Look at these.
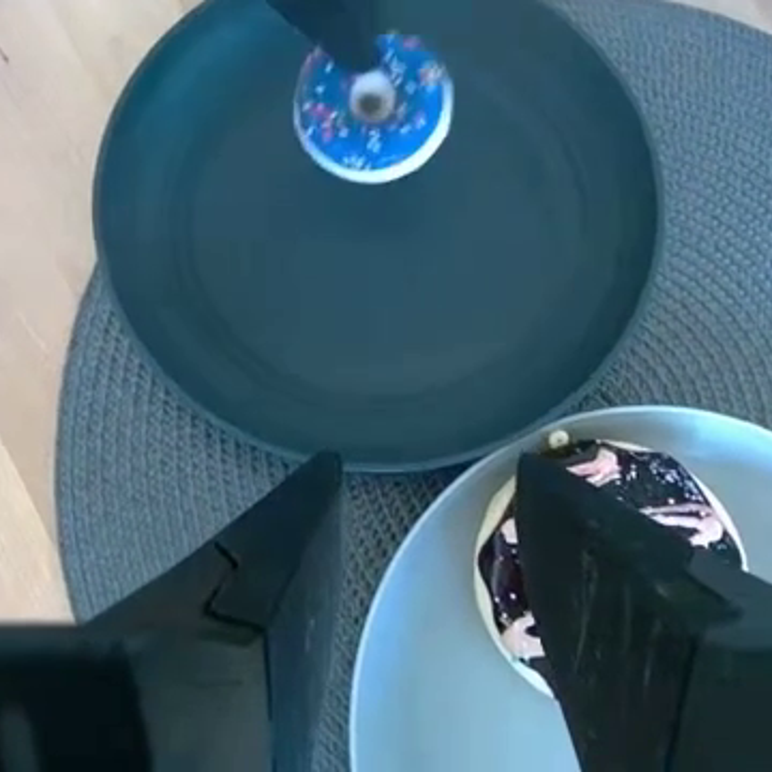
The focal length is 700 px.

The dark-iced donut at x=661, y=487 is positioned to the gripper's right.
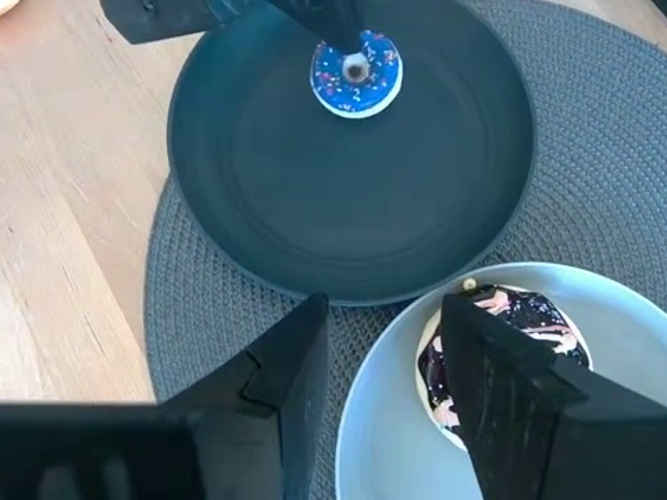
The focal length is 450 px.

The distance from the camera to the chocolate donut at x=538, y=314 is 8 inches.
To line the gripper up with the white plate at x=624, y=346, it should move 5 inches to the right and 3 inches down.
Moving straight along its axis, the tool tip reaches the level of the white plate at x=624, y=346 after 4 inches.
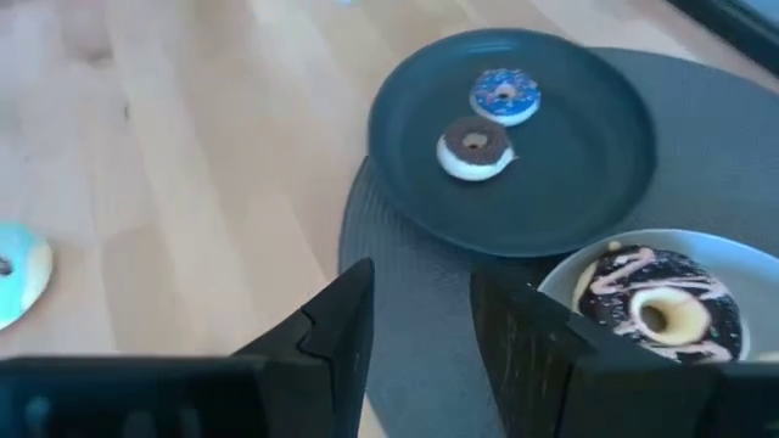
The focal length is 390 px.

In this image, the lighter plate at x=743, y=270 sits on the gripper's right.
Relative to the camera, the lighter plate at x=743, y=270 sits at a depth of 9 inches.
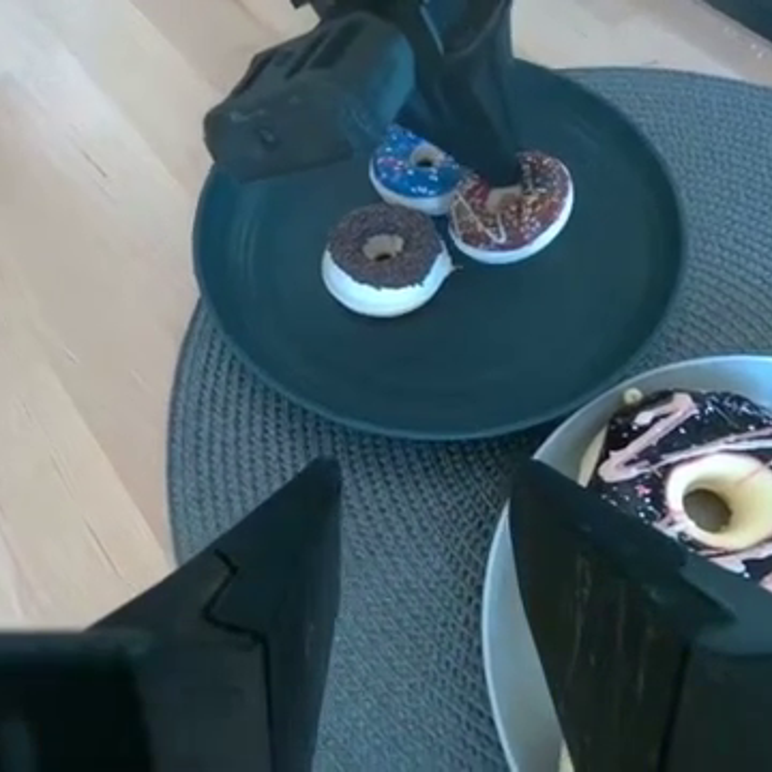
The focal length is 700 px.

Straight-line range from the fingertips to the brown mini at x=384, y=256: 7 inches.
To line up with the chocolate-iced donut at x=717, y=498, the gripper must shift right.
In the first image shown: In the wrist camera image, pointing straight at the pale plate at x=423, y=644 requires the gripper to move down.
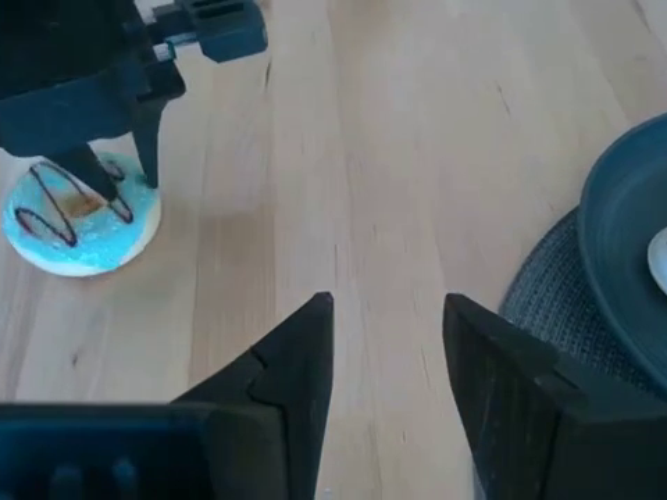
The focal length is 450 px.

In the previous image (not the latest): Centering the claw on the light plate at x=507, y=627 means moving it 1 inch to the right and 4 inches down.
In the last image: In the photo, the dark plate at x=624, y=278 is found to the right of the gripper.
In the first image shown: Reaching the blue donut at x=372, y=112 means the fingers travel 0 inches to the left, 2 inches up and 7 inches forward.
